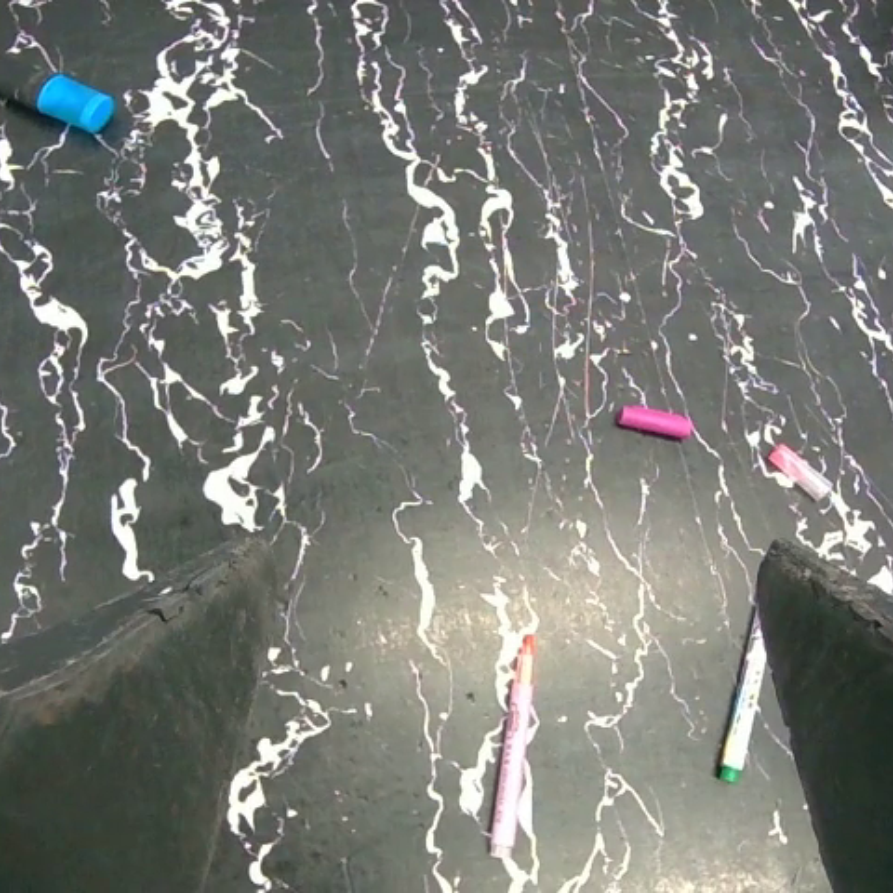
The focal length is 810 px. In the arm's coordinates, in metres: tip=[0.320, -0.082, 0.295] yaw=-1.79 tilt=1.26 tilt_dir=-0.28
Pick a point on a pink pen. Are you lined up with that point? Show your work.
Pink pen: at (510, 767)
Spot straight below the gripper: (416, 688)
Gap right in the image ≈ 0.048 m
Gap up in the image ≈ -0.037 m
Image right, in the arm's axes = (cos(yaw), sin(yaw)) = (cos(-1.79), sin(-1.79)) = (-0.217, -0.976)
Image up, in the arm's axes = (-sin(yaw), cos(yaw)) = (0.976, -0.217)
Move = gap right * image right + gap up * image up = 0.048 * (-0.217, -0.976) + (-0.037) * (0.976, -0.217) = (-0.047, -0.039) m
Target = tip + move = (0.320, -0.082) + (-0.047, -0.039) = (0.273, -0.121) m
Length of the move = sqrt((-0.047)^2 + (-0.039)^2) = 0.061 m
Lined up (within 0.02 m)? 0.061 >= 0.02, so no
